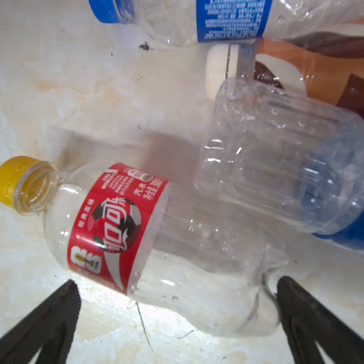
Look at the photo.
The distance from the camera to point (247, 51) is 0.120 meters.
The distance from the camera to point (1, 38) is 0.161 meters.
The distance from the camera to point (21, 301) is 0.154 meters.
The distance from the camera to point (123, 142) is 0.153 meters.
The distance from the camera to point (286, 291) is 0.090 meters.
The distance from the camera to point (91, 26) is 0.157 meters.
